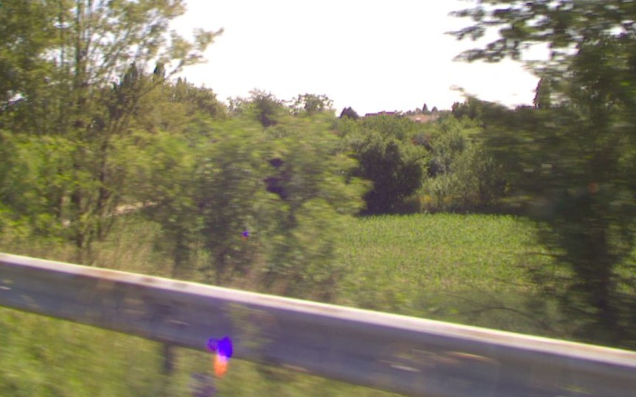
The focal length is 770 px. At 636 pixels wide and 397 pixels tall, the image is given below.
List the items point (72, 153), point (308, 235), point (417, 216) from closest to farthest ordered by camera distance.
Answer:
1. point (308, 235)
2. point (72, 153)
3. point (417, 216)

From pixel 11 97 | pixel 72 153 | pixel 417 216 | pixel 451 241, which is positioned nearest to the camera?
pixel 72 153

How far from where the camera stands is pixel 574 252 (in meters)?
6.88

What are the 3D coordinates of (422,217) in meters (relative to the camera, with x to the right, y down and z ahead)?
(6.63, 1.06, 50.72)

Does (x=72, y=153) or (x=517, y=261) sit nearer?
(x=72, y=153)

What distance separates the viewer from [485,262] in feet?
110

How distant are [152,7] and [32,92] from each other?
292cm

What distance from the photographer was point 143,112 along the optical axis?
13.0 m

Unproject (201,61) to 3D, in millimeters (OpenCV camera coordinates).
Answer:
(-1892, -2120, 12270)

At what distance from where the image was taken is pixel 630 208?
695 centimetres

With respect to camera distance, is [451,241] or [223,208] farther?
[451,241]

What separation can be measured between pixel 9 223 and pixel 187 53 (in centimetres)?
429

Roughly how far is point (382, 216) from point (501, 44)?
146ft

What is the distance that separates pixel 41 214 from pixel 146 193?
53.6 inches

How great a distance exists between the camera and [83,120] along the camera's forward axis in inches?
538

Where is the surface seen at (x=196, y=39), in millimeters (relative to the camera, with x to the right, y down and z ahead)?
(-2057, -2572, 12793)

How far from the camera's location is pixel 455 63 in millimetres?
9654

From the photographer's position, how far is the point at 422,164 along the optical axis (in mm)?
54399

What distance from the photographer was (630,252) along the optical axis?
23.2 ft

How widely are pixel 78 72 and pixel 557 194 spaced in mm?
7981

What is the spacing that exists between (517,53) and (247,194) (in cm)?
384

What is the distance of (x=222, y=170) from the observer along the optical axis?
9.17 meters

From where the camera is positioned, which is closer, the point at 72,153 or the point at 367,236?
the point at 72,153
